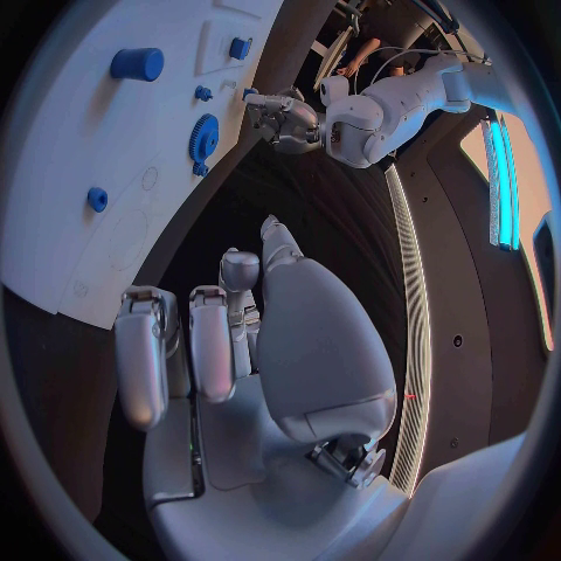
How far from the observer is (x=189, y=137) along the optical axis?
156 millimetres

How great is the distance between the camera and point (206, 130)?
163mm

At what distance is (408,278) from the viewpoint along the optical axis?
48.73 inches

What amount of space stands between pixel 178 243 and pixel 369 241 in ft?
4.203

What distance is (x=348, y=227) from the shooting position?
1.025 metres

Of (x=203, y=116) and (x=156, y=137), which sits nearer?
(x=156, y=137)

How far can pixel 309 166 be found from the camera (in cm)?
101.1

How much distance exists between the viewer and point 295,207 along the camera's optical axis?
813 mm

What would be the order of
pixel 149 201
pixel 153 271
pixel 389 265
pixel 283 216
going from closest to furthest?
pixel 149 201 → pixel 153 271 → pixel 283 216 → pixel 389 265

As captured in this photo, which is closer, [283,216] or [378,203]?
[283,216]

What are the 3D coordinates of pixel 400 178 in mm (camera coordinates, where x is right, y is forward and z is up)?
(2019, 1891, 1338)

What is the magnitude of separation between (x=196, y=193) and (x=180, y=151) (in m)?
0.130

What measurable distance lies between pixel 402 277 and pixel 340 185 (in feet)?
3.151

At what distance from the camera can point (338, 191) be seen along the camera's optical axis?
1.104 meters

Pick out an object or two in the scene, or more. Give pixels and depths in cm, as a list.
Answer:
- gear [205,133]: 16.5 cm

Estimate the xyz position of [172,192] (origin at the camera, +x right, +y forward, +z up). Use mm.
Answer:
(-149, 183, 101)

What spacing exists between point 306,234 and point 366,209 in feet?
2.872

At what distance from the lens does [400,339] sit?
0.996 m
